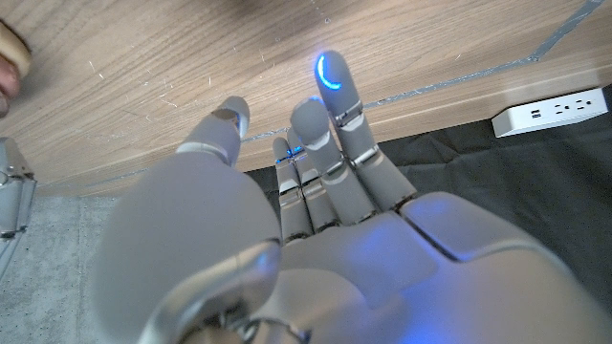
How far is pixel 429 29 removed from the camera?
0.20 m

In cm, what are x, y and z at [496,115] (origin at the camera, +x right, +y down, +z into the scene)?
(43.1, -12.7, 47.0)

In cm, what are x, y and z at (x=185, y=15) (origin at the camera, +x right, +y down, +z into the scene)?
(-8.4, -10.8, 15.5)

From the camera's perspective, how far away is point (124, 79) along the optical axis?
8.31 inches

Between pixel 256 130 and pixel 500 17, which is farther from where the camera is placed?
pixel 256 130

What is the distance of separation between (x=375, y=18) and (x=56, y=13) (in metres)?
0.23

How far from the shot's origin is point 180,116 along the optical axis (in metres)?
0.30

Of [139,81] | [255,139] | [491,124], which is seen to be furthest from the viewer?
[491,124]

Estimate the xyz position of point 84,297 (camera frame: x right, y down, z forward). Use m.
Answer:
(-0.789, 0.401, 0.772)

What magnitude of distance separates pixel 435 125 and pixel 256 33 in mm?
465

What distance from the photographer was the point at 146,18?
153 millimetres

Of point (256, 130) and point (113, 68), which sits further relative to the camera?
point (256, 130)

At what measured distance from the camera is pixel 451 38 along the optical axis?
0.705 ft

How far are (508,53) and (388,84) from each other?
13.4 cm

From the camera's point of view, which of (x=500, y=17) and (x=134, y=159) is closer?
(x=500, y=17)

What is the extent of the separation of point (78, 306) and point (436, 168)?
48.43 inches

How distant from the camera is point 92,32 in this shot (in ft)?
0.52

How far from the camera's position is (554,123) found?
0.42 metres

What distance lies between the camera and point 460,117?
45.3cm

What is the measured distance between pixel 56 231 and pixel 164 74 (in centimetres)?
91.3

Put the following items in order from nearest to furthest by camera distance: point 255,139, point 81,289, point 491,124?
point 255,139 → point 491,124 → point 81,289

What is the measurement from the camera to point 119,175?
0.56 meters

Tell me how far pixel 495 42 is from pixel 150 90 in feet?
1.24
